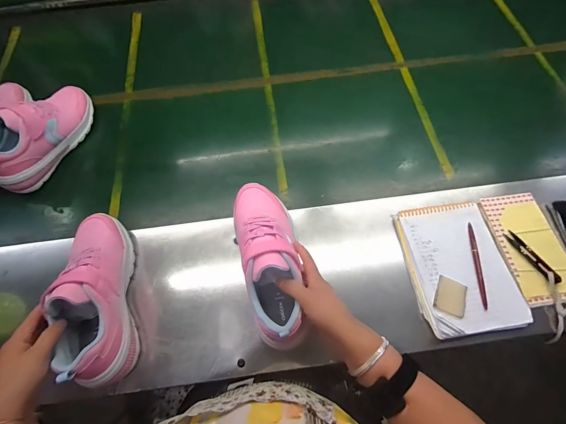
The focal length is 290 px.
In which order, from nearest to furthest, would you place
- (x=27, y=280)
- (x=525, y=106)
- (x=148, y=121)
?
1. (x=148, y=121)
2. (x=27, y=280)
3. (x=525, y=106)

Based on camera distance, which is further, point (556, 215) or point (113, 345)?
point (556, 215)

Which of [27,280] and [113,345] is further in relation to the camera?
[27,280]

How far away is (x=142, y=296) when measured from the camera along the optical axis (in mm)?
520

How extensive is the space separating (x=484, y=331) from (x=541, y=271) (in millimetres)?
148

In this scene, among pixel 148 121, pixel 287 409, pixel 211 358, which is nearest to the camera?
pixel 287 409

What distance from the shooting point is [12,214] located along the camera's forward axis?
0.637 meters

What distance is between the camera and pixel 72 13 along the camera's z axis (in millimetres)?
855

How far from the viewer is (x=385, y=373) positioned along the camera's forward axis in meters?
0.336

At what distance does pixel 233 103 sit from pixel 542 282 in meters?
0.770

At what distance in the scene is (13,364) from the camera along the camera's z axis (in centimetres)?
34.0

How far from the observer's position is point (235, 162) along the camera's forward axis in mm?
600

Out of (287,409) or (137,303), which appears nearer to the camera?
(287,409)

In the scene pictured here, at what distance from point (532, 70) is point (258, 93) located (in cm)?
72.0

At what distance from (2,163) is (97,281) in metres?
0.366

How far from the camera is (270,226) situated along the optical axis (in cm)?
44.6

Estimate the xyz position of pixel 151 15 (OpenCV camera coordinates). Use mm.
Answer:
(-391, -585, 867)

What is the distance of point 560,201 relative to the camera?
1.723ft

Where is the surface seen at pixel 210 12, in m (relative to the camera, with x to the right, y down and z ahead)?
(-0.241, -0.665, 0.967)

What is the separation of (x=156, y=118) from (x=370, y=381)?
0.631 m

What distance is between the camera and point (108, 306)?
0.407m

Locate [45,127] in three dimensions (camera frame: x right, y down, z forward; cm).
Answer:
(-48.1, -17.2, 58.8)

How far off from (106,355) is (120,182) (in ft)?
1.173
